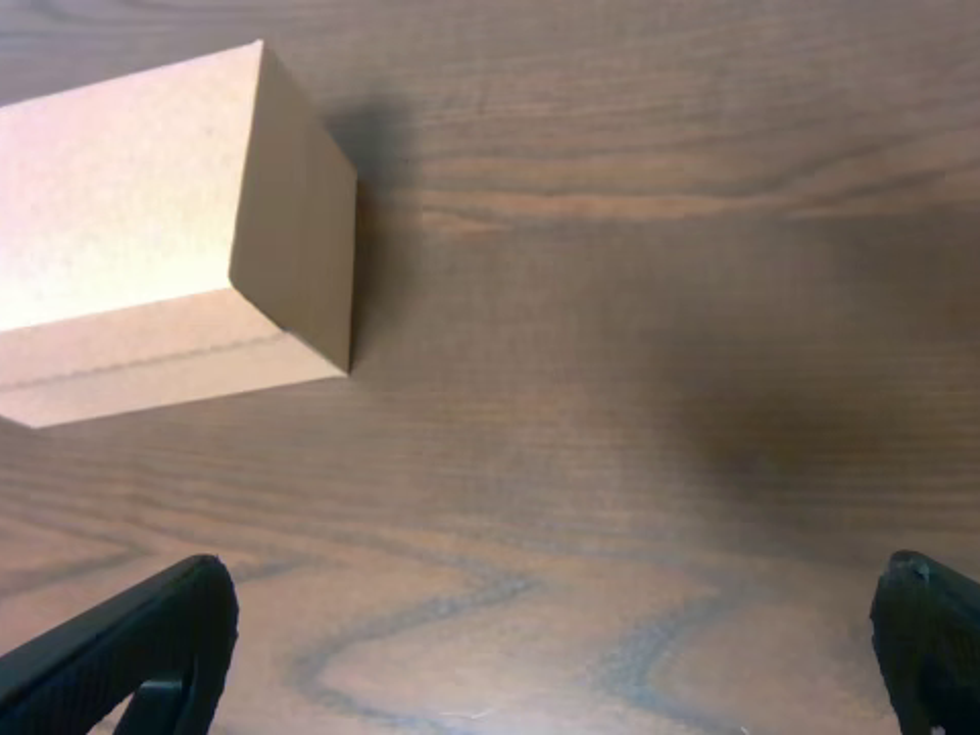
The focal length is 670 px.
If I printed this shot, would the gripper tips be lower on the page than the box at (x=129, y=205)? yes
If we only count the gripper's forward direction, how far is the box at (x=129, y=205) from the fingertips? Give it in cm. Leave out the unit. 21
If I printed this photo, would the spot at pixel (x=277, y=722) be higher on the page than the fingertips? no
